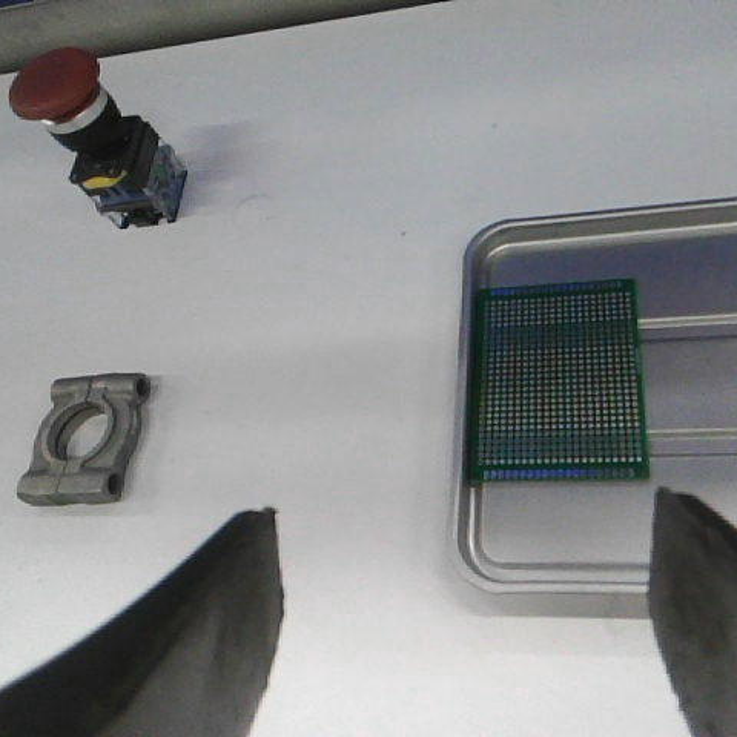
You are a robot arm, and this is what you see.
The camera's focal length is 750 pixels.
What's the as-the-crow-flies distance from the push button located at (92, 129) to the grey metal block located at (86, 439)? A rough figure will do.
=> 13 cm
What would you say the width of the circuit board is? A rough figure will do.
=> 6 cm
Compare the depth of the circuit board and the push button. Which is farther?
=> the push button
